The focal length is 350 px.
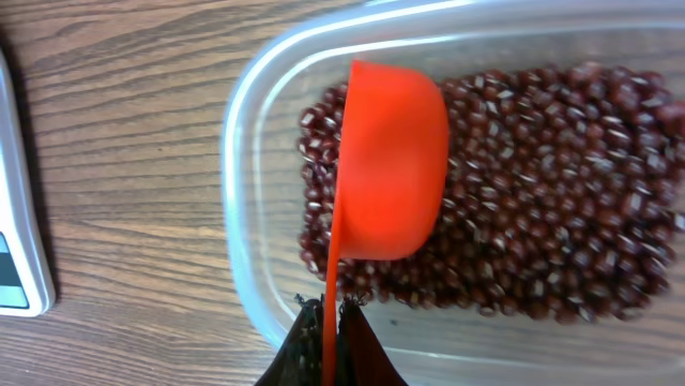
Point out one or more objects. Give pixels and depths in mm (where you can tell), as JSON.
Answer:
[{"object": "orange-red scoop", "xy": [391, 161], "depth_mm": 102}, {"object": "clear tub", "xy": [252, 224]}]

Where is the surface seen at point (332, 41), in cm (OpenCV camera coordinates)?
(-0.4, -7.2, 16.7)

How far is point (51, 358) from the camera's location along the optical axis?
0.246m

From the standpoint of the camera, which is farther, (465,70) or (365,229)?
(465,70)

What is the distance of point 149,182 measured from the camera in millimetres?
205

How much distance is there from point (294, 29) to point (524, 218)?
0.448ft

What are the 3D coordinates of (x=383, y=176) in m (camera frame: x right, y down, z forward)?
(0.013, -0.004, 0.102)

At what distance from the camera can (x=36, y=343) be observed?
0.809 feet

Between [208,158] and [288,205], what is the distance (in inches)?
2.10

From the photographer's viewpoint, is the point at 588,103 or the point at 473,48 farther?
the point at 473,48

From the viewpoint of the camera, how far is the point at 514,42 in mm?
152

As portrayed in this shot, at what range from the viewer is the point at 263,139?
185 millimetres

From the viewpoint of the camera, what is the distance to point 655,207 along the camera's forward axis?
0.380ft

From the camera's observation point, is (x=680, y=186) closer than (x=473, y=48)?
Yes

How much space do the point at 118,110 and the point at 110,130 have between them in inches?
0.51

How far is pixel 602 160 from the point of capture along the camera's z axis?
123 mm

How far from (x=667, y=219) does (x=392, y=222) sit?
94 mm

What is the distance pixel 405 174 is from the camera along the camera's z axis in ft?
0.337
